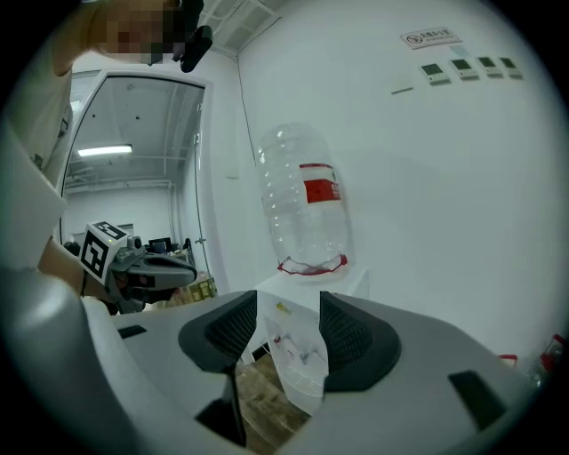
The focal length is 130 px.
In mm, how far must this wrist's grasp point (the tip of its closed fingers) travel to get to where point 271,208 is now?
286

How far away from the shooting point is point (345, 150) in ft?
1.41

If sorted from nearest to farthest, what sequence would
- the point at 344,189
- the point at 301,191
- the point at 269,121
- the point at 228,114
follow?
the point at 301,191 < the point at 344,189 < the point at 269,121 < the point at 228,114

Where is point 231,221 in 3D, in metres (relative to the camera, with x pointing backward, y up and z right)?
(-0.848, 0.037, -0.354)

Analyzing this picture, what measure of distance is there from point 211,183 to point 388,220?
942 millimetres

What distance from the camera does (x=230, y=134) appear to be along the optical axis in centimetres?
87.3

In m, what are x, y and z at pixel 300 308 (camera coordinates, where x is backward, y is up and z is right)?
(-0.286, -0.191, 0.034)

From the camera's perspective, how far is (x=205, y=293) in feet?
5.20

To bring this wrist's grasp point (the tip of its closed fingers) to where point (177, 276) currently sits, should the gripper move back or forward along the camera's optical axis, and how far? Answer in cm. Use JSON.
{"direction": "forward", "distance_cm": 6.6}

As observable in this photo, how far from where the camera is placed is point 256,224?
0.83 meters

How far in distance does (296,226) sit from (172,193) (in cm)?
459.0

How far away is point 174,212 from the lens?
3.31 metres

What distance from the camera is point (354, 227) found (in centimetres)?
45.1

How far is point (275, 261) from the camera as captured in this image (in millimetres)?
753

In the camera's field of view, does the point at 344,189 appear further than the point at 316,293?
Yes

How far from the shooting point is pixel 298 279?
401mm

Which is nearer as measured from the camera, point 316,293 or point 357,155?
point 316,293

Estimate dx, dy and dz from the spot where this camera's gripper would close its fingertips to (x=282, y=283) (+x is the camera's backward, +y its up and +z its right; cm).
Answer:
(-29.3, -12.3, -0.3)

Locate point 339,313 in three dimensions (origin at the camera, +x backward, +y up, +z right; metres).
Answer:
(-0.074, -0.055, 0.034)

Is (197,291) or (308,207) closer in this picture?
(308,207)

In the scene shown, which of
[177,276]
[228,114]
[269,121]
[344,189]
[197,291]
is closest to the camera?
[177,276]

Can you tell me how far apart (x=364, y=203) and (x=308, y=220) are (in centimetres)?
24.4

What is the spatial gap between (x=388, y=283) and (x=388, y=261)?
7.9 centimetres

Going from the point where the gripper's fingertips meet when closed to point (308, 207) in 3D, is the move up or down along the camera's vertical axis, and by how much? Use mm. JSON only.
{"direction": "up", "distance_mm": 100}

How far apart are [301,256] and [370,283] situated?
0.29 meters

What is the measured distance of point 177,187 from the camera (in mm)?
3342

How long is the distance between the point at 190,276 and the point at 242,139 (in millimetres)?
979
